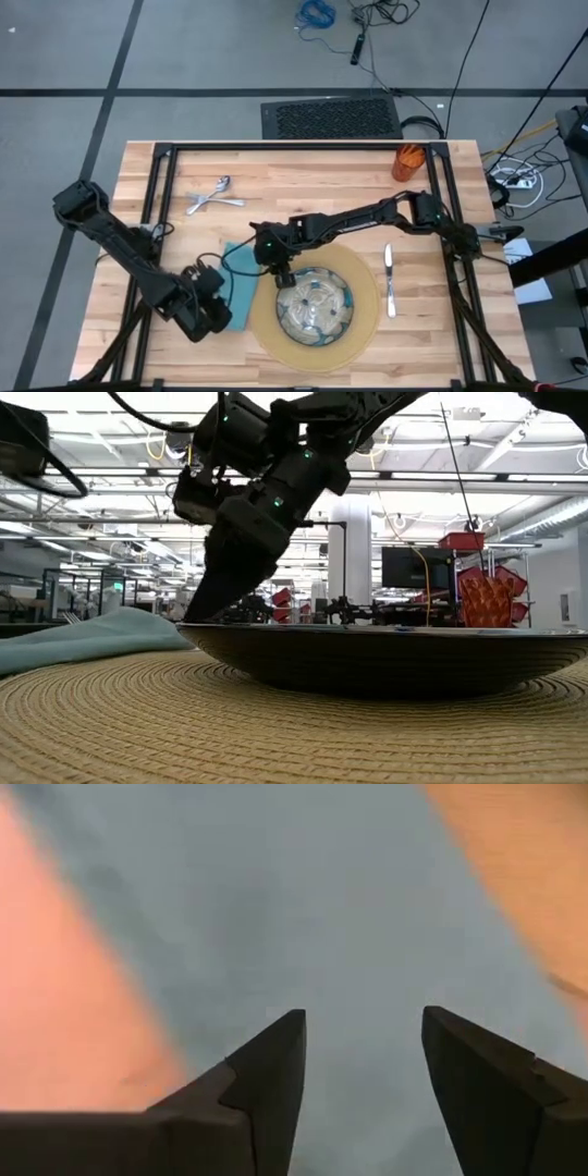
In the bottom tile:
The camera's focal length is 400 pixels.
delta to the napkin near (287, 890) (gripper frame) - Left: 1.0 inches / up: 1.1 inches / forward: 1.9 inches
